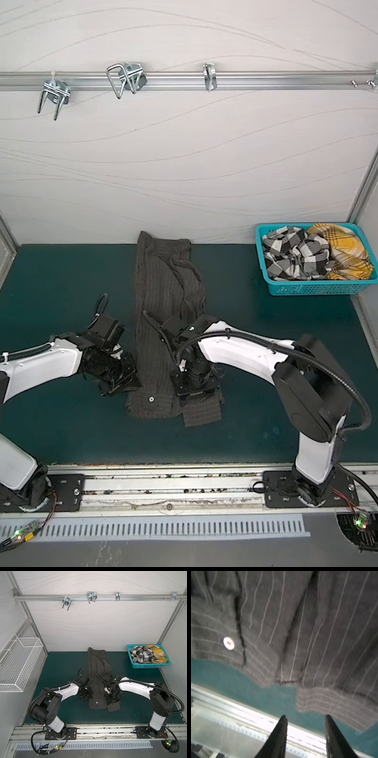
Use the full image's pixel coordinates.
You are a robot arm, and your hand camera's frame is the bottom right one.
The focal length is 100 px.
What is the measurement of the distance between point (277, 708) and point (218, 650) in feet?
0.408

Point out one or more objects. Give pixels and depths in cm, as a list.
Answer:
- cuff [337, 703]: 11.3 cm

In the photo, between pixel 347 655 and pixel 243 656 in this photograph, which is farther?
pixel 243 656

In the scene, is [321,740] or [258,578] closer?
[258,578]

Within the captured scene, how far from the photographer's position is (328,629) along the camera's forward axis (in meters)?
0.083

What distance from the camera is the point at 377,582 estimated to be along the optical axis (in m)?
0.056

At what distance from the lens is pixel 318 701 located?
126 millimetres

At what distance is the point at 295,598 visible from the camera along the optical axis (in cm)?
7.4

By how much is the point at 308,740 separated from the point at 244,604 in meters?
0.257

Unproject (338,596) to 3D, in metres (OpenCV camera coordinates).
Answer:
(0.039, -0.046, 0.069)

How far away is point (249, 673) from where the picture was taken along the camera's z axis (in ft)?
0.455

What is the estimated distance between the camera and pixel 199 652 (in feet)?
0.495

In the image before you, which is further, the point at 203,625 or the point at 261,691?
the point at 261,691

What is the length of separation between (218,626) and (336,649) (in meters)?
0.119

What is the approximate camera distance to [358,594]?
0.207 feet

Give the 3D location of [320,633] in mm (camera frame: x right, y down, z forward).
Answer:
(32, -25, 86)

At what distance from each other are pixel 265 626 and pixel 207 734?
533mm

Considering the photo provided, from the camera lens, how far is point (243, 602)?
9.5cm
